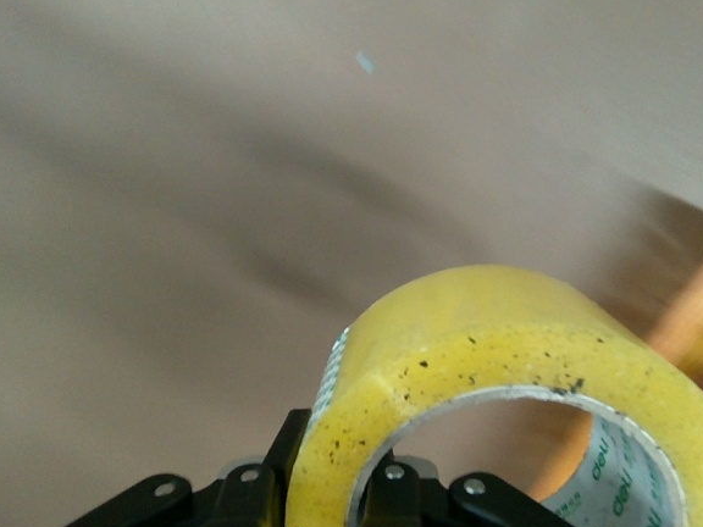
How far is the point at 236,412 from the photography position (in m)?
0.429

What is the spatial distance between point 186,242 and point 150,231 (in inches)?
1.35

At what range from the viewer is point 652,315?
0.318 metres

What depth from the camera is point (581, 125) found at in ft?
1.013

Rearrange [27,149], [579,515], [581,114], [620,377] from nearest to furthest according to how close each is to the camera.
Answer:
[620,377]
[579,515]
[581,114]
[27,149]

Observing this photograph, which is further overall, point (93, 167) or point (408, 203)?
point (93, 167)

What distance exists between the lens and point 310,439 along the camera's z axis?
106 mm

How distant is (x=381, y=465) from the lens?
0.393ft

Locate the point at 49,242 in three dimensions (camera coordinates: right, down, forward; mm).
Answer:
(-276, -20, 439)

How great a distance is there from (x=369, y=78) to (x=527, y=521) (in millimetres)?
307

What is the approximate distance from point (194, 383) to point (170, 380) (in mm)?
25

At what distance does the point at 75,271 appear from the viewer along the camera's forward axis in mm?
440

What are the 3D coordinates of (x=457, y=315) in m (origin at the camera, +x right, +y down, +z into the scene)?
(0.024, 0.012, 0.105)

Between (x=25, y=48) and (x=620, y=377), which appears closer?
(x=620, y=377)

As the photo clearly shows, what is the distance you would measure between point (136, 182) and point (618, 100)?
37.2cm

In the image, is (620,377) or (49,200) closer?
(620,377)

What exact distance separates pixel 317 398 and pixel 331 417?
1.6 cm

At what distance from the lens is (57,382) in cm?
47.4

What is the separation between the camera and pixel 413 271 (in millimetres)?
360

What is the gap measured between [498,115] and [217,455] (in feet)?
1.254

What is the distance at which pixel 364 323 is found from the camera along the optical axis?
133mm

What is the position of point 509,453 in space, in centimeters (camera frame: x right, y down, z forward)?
(12.3, 14.8, 36.2)

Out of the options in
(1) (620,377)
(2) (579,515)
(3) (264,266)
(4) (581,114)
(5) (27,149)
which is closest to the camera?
(1) (620,377)
